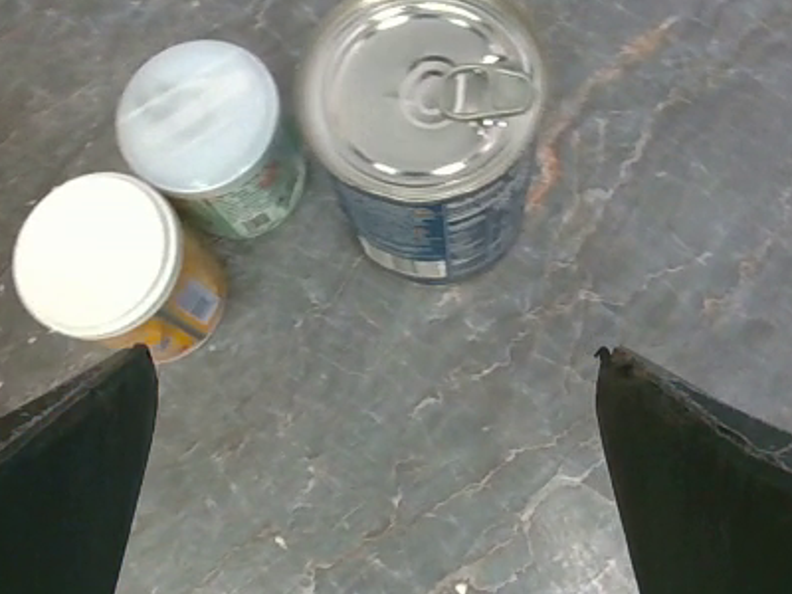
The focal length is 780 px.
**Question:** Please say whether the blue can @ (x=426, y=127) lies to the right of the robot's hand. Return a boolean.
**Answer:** True

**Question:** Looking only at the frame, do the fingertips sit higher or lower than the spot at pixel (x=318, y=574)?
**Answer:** Higher

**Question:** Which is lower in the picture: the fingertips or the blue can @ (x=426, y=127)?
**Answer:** The fingertips

